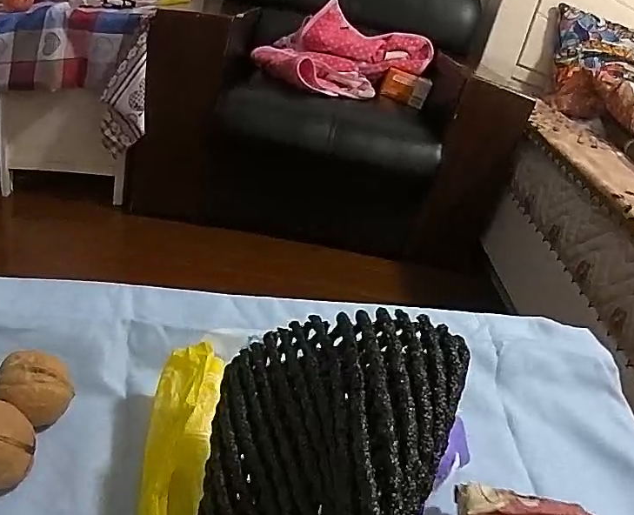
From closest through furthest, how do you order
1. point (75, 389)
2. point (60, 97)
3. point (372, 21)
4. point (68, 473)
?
point (68, 473) < point (75, 389) < point (60, 97) < point (372, 21)

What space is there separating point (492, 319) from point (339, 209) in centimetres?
102.2

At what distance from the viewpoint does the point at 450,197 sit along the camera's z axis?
4.375ft

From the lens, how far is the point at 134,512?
186mm

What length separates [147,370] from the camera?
0.247m

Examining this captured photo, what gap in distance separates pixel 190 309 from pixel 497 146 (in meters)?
1.156

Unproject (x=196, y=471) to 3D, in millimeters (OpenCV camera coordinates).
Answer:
(-45, 74, 178)

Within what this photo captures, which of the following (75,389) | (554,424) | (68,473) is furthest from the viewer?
(554,424)

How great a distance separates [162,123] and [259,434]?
1222mm

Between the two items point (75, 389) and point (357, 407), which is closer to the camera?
point (357, 407)

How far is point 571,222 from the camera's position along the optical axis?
1.029 m

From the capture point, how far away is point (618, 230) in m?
0.867

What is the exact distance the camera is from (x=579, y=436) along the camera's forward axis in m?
0.282

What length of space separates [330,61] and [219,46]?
1.166 feet

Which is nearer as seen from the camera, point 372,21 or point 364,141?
point 364,141

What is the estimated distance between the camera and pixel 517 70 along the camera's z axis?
1.720 metres

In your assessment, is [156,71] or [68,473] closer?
[68,473]

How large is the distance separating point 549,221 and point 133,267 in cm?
93.8

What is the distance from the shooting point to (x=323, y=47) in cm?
143.6

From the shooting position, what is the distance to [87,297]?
269 mm

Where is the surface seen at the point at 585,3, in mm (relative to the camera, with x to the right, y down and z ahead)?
(881, -967, 1587)

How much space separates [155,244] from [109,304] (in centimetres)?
106.2

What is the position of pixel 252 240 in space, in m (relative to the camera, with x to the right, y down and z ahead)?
(-0.165, -0.047, 1.383)
